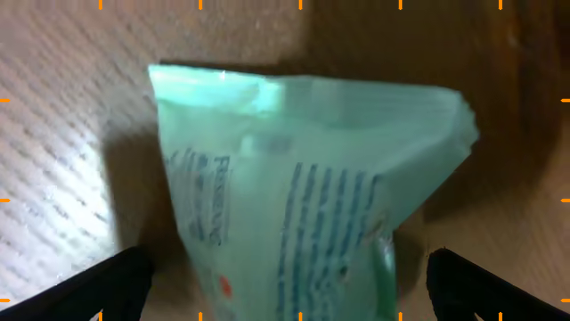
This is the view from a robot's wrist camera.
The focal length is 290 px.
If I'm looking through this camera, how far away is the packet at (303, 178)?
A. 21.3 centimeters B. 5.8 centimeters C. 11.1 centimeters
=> B
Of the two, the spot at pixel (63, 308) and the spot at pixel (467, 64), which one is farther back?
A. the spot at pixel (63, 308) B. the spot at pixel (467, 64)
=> B
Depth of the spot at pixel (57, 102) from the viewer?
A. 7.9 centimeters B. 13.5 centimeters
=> A
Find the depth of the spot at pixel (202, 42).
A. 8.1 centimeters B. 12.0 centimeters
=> A
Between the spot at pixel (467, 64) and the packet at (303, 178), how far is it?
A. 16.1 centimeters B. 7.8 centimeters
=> B
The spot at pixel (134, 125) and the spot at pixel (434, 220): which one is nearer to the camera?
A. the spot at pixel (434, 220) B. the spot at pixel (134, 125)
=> B
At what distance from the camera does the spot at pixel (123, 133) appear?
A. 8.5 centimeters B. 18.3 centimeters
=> A
